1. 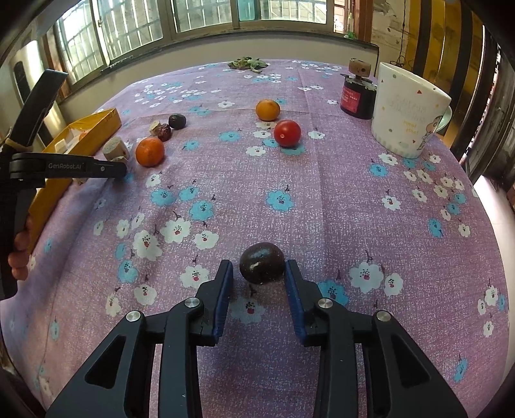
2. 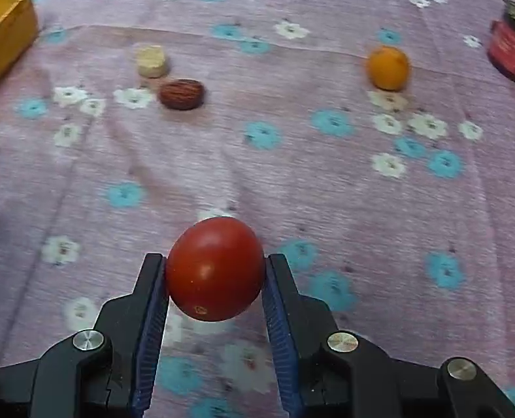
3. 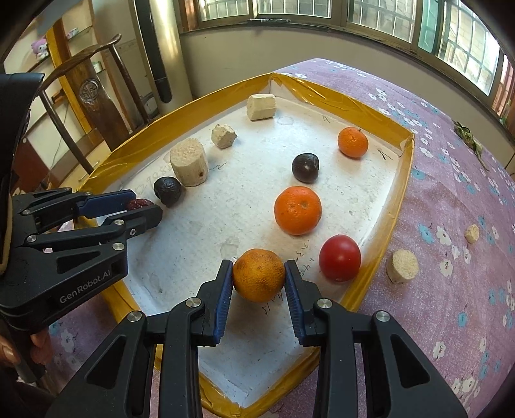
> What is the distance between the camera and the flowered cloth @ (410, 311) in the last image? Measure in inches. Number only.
4.3
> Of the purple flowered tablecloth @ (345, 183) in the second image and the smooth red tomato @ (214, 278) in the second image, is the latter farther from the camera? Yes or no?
no
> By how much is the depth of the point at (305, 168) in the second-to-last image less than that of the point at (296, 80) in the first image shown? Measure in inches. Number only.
5.1
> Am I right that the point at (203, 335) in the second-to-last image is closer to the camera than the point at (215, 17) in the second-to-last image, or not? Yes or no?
yes
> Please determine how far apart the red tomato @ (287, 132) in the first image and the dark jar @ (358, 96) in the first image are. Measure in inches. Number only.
6.0
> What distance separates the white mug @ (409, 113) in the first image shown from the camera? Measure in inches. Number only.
5.7
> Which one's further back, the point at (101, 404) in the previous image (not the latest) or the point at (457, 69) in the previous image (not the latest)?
point at (457, 69) in the previous image (not the latest)
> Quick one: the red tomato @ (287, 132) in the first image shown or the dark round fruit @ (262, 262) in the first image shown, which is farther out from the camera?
red tomato
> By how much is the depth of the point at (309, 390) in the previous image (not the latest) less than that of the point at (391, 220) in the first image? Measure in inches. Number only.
2.7
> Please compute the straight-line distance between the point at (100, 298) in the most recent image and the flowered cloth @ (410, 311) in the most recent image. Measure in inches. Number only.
10.3
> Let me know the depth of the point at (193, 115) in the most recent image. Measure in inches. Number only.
8.1
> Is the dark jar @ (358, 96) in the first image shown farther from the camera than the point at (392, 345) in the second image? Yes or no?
yes
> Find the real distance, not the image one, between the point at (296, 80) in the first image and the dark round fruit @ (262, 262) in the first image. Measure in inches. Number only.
16.3
